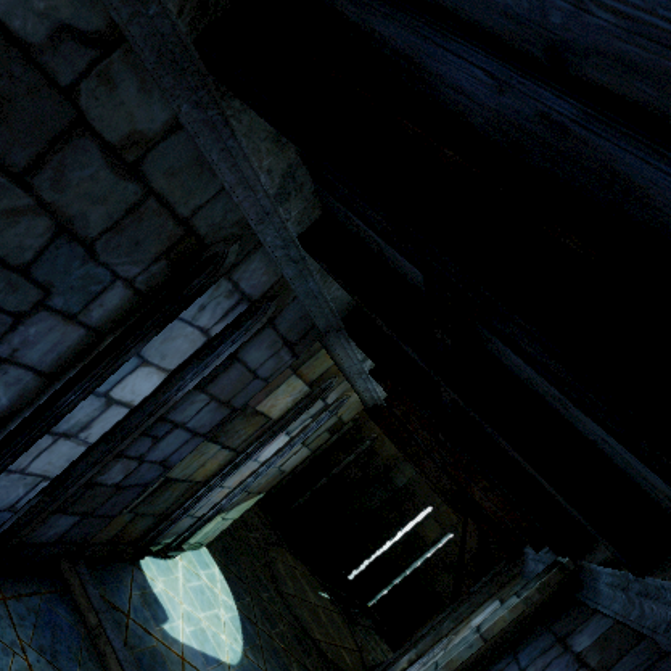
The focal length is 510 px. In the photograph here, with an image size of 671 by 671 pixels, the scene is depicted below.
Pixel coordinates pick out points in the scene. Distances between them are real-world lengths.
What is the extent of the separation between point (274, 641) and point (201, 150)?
8552mm

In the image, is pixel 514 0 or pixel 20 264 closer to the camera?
pixel 514 0

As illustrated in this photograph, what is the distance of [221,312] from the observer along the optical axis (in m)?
4.15

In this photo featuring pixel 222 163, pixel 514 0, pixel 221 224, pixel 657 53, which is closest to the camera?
pixel 657 53

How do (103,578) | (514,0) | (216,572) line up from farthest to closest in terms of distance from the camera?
(216,572) → (103,578) → (514,0)

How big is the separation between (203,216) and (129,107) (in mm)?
925

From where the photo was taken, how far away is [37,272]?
8.82ft

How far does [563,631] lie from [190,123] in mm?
3895

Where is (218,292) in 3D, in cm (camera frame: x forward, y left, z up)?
(393, 94, 34)

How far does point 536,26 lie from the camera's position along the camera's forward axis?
1197 mm

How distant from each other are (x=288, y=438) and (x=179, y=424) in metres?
2.80

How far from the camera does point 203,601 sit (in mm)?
7546

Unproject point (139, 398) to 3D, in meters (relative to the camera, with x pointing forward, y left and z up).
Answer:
(4.20, 1.69, -0.54)

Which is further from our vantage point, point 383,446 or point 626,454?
point 383,446

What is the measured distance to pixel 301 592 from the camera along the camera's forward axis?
11705mm

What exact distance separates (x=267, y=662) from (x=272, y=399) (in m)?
4.70

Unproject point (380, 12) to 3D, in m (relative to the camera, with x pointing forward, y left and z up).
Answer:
(1.58, -0.12, 0.96)

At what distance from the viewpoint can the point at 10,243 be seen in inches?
96.9

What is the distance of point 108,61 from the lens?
87.4 inches

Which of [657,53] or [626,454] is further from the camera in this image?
[626,454]

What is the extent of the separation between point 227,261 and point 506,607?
12.0ft

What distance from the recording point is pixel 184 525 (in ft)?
23.8

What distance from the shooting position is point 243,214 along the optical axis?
3.52 m
